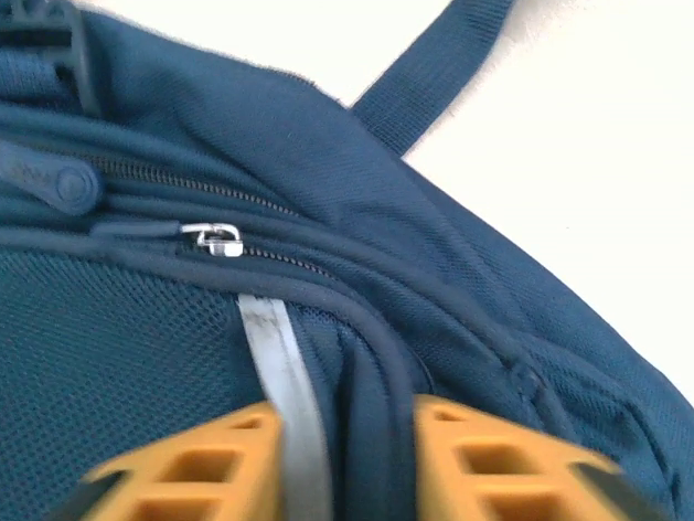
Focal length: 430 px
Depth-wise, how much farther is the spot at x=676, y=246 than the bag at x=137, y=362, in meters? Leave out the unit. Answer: 0.033
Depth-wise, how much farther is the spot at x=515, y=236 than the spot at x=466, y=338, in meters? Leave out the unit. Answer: 0.034
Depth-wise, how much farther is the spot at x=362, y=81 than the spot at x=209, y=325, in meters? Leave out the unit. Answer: 0.047
